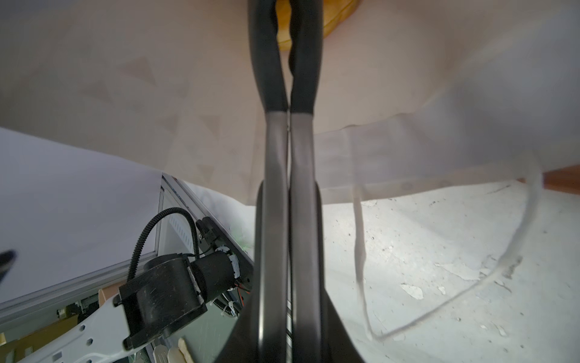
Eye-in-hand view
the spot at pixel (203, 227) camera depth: 37 cm
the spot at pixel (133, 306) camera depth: 24 cm
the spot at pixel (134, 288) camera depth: 24 cm
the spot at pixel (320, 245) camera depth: 7 cm
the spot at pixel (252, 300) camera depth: 6 cm
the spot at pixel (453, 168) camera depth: 16 cm
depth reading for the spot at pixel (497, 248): 15 cm
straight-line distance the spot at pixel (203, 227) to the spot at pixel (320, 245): 36 cm
